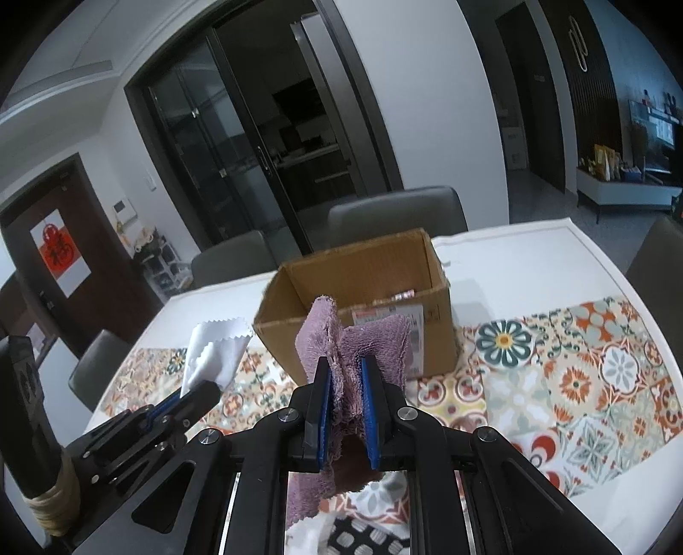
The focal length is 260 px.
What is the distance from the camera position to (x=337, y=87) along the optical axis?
1134mm

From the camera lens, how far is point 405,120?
41.84 inches

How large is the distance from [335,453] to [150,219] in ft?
7.851

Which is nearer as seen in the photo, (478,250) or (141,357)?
(478,250)

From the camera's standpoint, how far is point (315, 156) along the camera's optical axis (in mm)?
2994

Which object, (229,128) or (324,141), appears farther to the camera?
(324,141)

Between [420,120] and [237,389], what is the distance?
4.336ft

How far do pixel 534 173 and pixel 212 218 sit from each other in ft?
11.658

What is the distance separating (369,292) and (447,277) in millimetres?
173

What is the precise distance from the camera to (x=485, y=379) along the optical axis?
0.303 metres

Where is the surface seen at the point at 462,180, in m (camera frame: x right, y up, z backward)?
(0.619, 0.600, -1.204)

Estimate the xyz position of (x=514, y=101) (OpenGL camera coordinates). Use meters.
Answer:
(2.080, 2.366, -2.069)

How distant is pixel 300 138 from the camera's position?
3182 millimetres

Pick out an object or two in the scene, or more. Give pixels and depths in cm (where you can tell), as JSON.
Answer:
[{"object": "purple towel", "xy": [362, 346], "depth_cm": 13.1}, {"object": "patterned black-and-white cloth", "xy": [362, 543]}]

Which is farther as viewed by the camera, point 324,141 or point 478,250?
point 324,141

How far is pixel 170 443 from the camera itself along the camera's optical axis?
3.55 inches

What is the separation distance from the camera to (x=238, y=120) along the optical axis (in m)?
1.255

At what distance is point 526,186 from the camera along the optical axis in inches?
86.78
